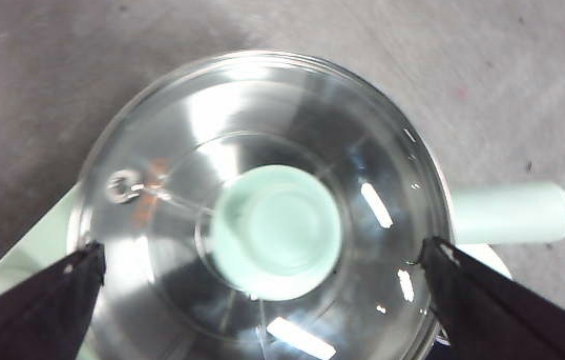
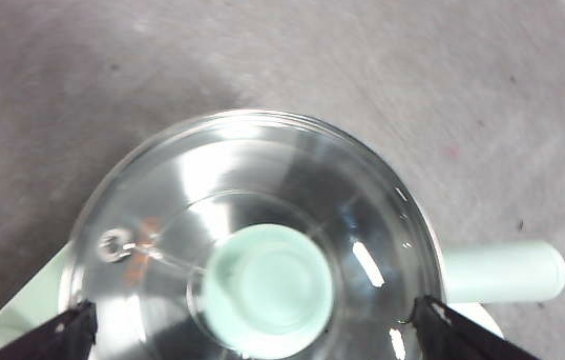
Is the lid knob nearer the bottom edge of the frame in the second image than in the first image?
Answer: yes
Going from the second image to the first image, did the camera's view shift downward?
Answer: yes
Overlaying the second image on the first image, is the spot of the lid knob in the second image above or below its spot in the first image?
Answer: below
